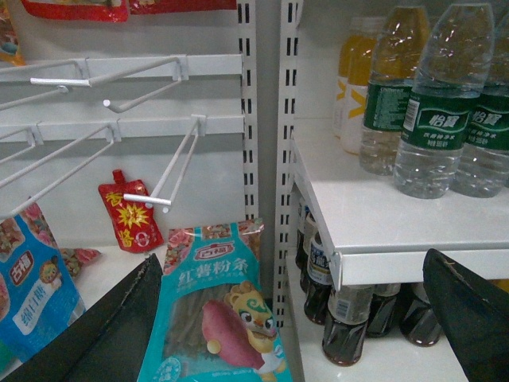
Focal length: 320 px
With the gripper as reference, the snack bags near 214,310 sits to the left.
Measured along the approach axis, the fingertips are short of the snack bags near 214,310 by 9.8 inches.
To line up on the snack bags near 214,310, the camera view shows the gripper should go down.
